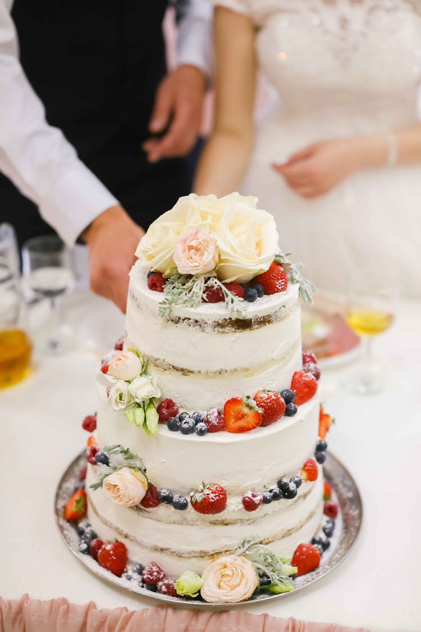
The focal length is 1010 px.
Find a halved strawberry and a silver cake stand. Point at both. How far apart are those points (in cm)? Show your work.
Halved strawberry: at (270, 405), depth ≈ 93.1 cm
Silver cake stand: at (327, 559), depth ≈ 101.0 cm
Difference in the image plane ≈ 17.1 cm
Depth difference = 101.0 - 93.1 = 7.9 cm
Straight-line distance = √(difference in the image plane² + depth difference²) = √(17.1² + 7.9²) = 18.8 cm
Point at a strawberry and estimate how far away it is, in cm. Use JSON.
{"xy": [242, 414], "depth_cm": 93.2}
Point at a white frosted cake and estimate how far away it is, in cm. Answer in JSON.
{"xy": [208, 412], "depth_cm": 94.0}
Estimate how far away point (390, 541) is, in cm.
102.9
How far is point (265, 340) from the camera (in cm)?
93.8
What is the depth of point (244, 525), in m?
0.964
